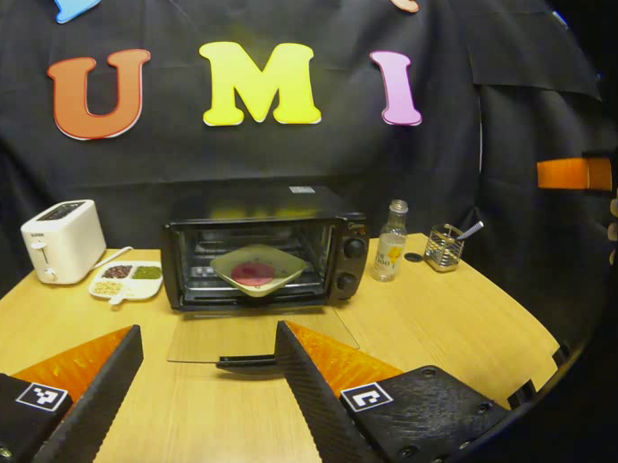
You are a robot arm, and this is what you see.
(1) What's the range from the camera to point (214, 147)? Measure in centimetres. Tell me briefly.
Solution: Measured from the camera, point (214, 147) is 65.8 cm away.
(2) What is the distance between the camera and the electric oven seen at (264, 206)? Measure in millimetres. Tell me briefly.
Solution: The electric oven seen at (264, 206) appears at a camera distance of 438 mm.
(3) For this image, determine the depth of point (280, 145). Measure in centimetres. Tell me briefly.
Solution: The depth of point (280, 145) is 71.6 cm.
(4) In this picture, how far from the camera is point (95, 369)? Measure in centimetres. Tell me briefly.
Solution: Measured from the camera, point (95, 369) is 7.7 cm away.
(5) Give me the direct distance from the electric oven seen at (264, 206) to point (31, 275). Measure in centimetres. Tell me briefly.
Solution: As the crow flies, the electric oven seen at (264, 206) to point (31, 275) is 53.5 cm.
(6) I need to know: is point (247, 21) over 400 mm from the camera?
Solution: yes
